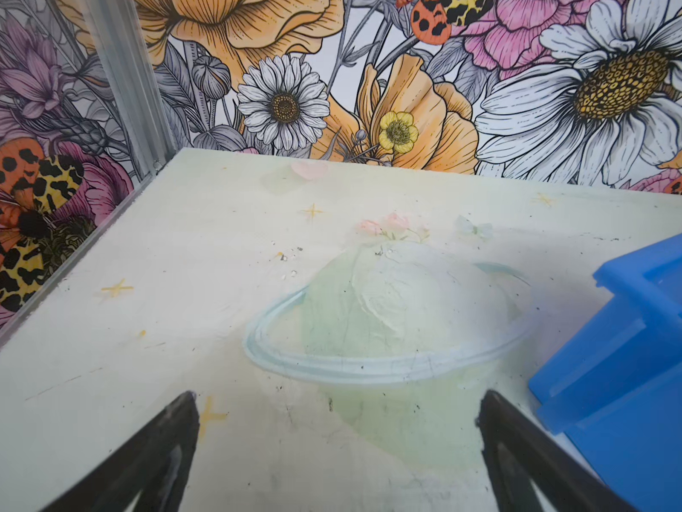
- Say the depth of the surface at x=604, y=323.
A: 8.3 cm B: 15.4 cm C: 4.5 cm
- B
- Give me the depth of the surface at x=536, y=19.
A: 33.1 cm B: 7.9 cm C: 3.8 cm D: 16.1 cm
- A
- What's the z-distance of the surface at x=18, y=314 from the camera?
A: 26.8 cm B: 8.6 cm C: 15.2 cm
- A
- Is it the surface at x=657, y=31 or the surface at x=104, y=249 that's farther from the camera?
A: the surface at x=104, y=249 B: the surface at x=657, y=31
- B
